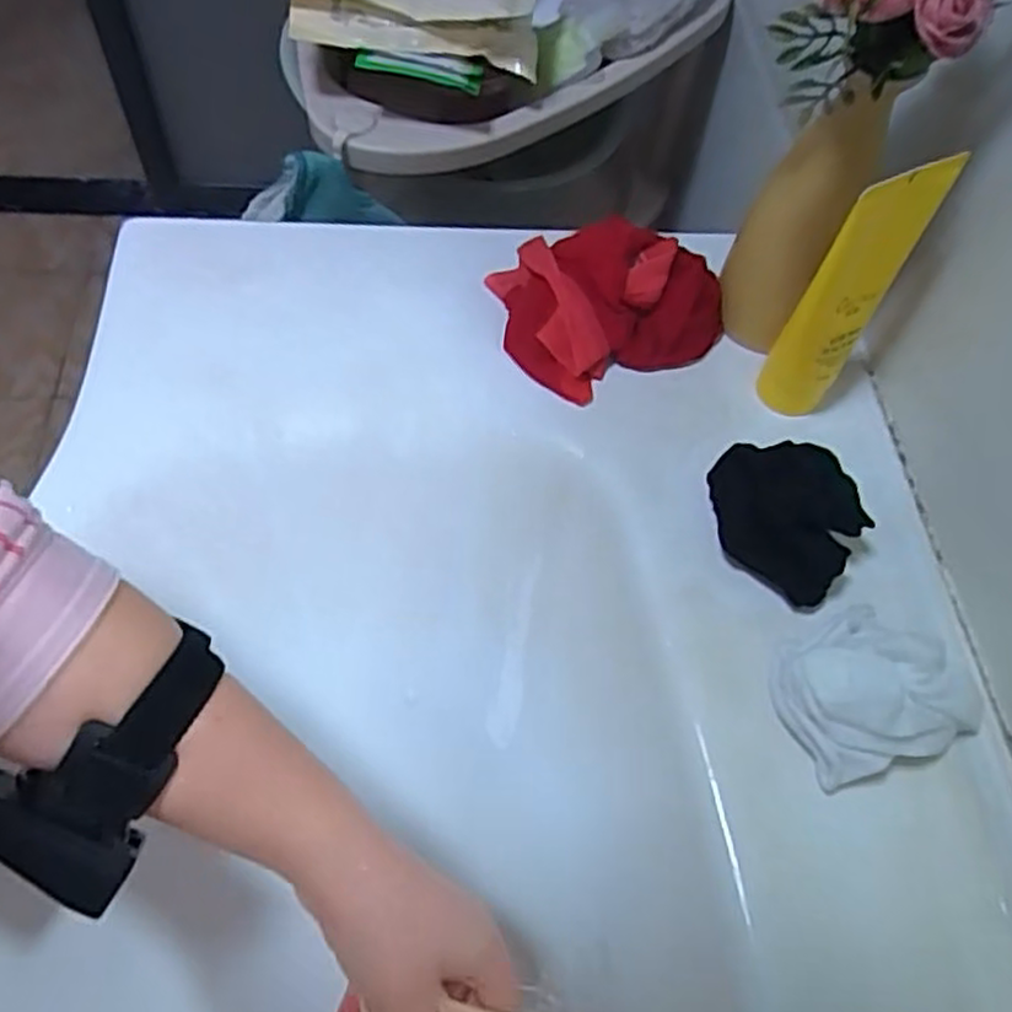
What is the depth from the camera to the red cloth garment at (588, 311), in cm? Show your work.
Edge pixels: (503, 350), (710, 269)
Physical size parallel to the image plane ≈ 12.8 cm
Size in pixels = √((710 − 503)² + (350 − 269)²) = 222 px
Focal length ≈ 840 px
Depth = focal length × physical size / size in pixels = 840 × 12.8 / 222 = 48.4 cm
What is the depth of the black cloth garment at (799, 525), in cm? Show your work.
Edge pixels: (711, 467), (846, 565)
Physical size parallel to the image plane ≈ 8.4 cm
Size in pixels = √((846 − 711)² + (565 − 467)²) = 167 px
Depth = focal length × physical size / size in pixels = 840 × 8.4 / 167 = 42.3 cm
